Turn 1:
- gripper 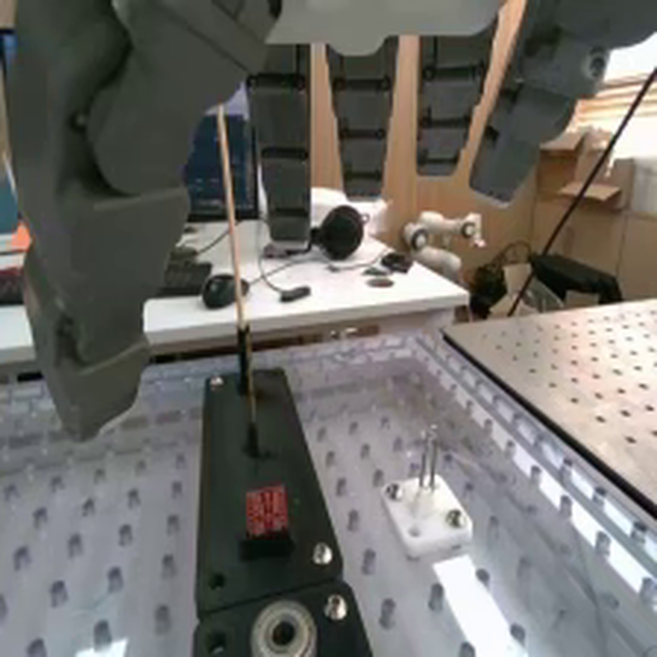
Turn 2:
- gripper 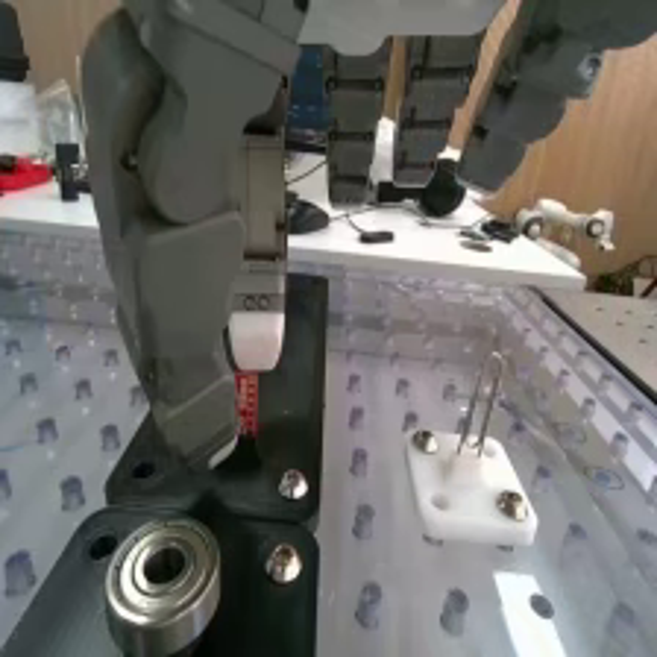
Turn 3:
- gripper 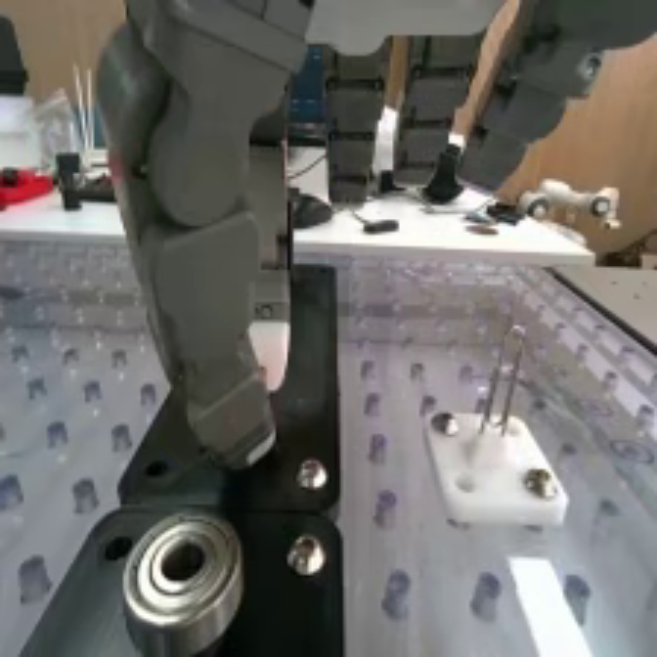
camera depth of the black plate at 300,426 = 0.14 meters
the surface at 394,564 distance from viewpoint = 0.11 meters
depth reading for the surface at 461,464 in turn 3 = 0.13 meters
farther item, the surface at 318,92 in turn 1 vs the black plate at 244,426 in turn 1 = The surface at 318,92 in turn 1
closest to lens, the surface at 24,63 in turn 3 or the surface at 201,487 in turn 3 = The surface at 201,487 in turn 3
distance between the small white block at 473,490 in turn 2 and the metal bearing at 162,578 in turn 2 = 0.10 meters
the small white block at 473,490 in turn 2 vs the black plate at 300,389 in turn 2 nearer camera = The small white block
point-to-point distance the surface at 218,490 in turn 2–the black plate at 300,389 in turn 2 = 0.06 meters
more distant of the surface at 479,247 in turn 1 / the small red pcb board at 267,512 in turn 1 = The surface at 479,247 in turn 1
